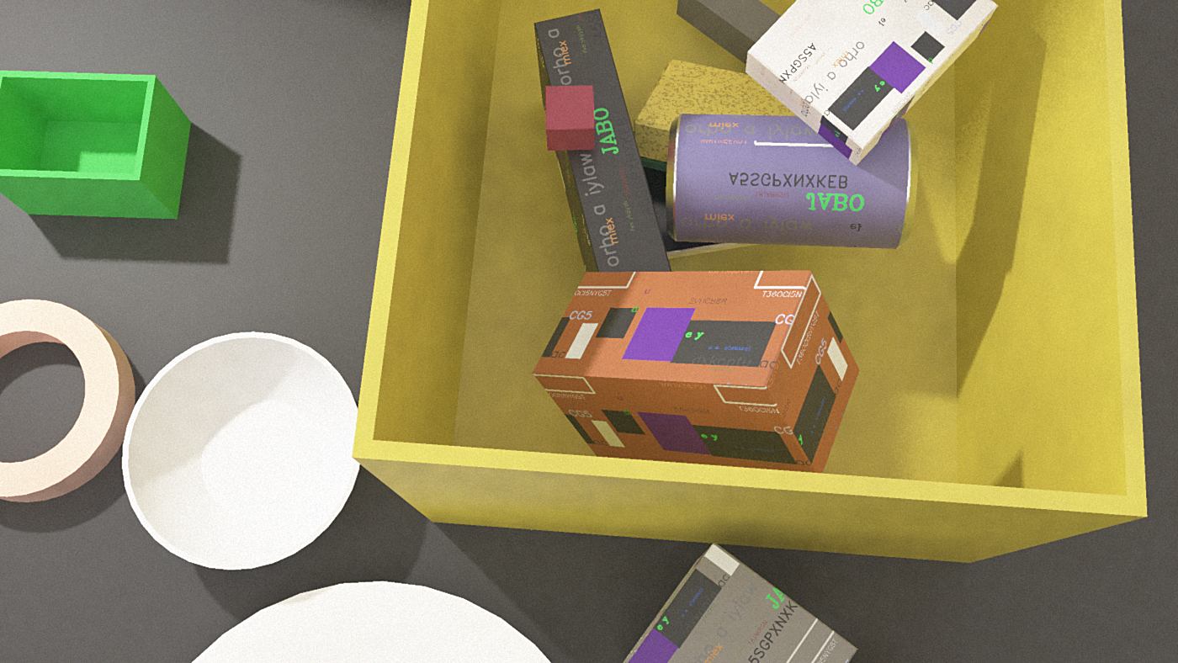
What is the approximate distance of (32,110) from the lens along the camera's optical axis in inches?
27.77

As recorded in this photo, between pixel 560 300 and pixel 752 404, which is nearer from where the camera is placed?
pixel 752 404

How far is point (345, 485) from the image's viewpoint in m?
0.633

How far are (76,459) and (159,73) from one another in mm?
250

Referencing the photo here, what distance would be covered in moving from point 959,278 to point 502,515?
30.1 cm

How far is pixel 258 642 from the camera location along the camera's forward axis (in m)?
0.626

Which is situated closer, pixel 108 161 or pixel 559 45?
pixel 559 45

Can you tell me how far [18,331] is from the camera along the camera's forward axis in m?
0.668

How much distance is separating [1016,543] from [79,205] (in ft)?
1.810

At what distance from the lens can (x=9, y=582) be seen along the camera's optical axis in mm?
652

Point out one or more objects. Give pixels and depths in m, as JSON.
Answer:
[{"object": "bowl", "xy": [241, 450], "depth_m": 0.667}]

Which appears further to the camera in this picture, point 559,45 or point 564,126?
point 559,45

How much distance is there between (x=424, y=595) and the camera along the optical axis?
24.76 inches

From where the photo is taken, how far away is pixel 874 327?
68.3 centimetres

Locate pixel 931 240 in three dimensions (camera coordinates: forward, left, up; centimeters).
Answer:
(69.7, -20.4, 5.4)

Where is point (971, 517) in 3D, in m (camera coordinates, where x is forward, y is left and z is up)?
(0.476, -0.156, -0.076)

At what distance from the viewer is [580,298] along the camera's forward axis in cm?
56.0

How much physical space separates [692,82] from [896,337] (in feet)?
0.624
